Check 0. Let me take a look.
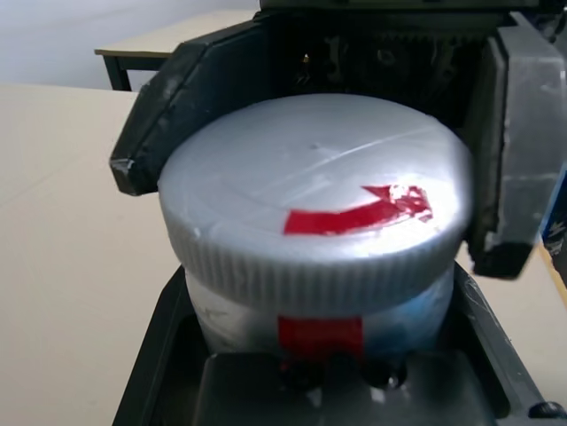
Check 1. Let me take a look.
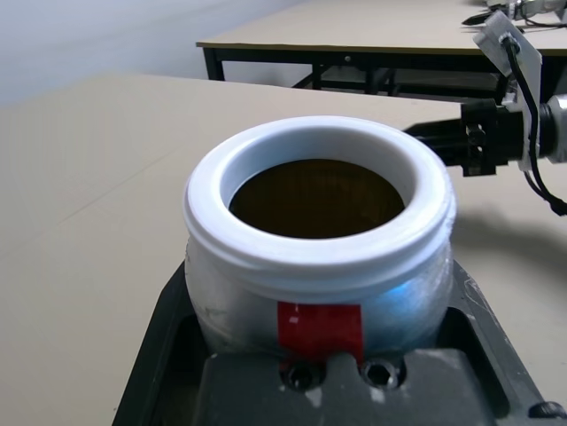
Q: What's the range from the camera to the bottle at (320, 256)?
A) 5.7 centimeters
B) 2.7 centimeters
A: A)
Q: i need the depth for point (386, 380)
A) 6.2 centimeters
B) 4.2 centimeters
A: A)
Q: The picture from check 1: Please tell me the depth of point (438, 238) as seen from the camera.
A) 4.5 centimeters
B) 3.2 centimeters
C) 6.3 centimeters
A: C)
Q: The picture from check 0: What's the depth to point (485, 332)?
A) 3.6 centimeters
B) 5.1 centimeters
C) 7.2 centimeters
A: C)
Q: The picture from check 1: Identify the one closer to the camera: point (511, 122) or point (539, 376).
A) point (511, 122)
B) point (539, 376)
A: B)
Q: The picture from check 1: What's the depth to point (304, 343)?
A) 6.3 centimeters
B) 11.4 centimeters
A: A)
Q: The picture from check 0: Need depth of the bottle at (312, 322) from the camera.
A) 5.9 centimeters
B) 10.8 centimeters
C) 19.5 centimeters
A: A)
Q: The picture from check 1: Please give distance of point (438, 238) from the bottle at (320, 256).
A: 2.3 centimeters
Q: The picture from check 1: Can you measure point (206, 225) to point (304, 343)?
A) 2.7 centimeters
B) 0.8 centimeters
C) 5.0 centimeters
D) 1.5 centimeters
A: A)
